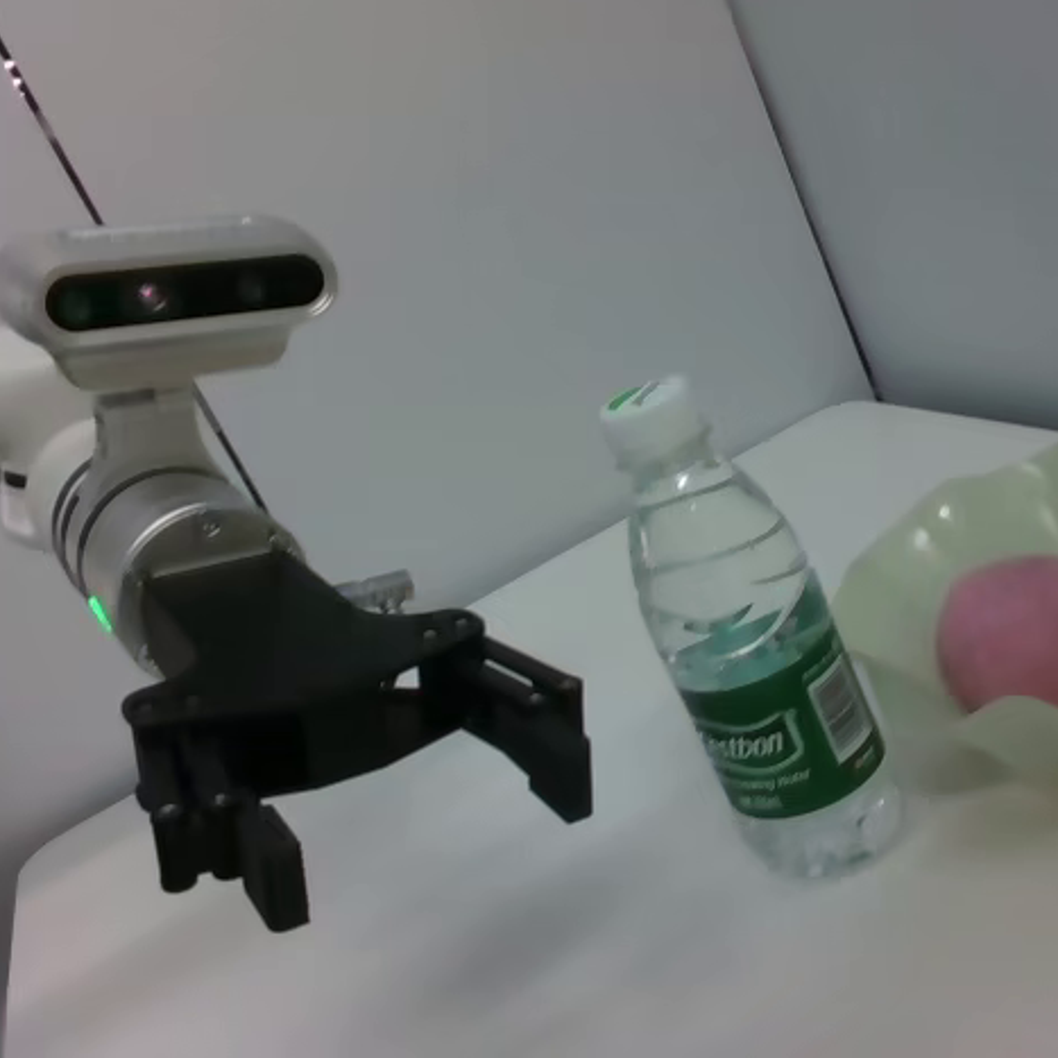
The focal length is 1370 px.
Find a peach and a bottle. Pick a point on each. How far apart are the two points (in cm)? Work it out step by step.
Peach: pixel (1029, 637), depth: about 47.0 cm
Bottle: pixel (757, 649), depth: about 44.5 cm
Difference in the image plane: about 9.5 cm
Depth difference = 47.0 - 44.5 = 2.5 cm
Distance = sqrt(difference in the image plane^2 + depth difference^2) = sqrt(9.5^2 + 2.5^2) = 9.8 cm
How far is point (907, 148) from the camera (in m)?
0.777
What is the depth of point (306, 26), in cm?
78.5
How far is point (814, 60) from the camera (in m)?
0.821
